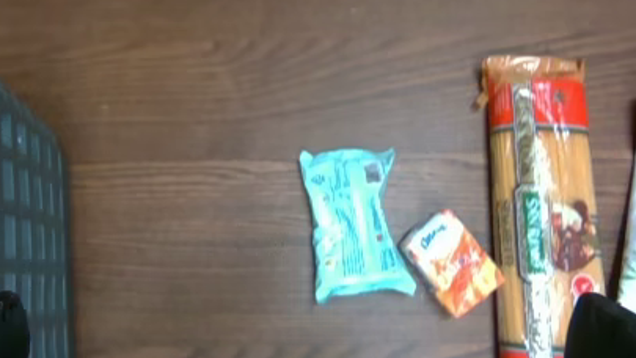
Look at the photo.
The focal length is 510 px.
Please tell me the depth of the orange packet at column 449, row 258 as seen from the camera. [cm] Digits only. 41.7
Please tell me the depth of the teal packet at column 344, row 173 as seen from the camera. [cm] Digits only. 44.2
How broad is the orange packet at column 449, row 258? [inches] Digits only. 2.0
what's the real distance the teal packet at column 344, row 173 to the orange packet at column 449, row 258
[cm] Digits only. 11.1
